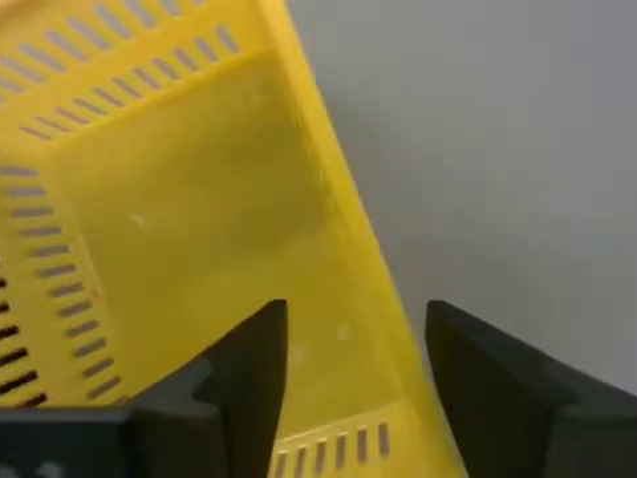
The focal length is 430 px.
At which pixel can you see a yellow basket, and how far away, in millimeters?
(158, 226), 154 millimeters

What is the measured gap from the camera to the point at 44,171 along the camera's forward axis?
0.15 metres

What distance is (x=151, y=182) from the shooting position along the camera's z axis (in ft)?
0.50

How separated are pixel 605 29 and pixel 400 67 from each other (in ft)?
0.24

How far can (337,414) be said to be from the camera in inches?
6.25

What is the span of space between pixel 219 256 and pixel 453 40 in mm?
111

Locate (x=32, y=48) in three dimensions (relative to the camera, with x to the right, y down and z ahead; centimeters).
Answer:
(-7.5, -5.0, 11.2)

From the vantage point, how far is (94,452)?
3.6cm

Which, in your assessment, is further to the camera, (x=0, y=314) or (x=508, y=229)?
(x=508, y=229)

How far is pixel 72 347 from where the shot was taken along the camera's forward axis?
141 mm

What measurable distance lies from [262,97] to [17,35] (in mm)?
69

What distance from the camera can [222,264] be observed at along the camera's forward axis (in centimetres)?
15.3

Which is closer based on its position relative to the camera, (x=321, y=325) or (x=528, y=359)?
(x=528, y=359)

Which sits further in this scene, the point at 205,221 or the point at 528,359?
the point at 205,221

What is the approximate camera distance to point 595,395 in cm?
6.0

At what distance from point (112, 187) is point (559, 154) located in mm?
159

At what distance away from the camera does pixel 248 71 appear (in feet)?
0.48

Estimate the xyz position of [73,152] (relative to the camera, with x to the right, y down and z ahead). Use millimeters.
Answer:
(-88, -31, 153)
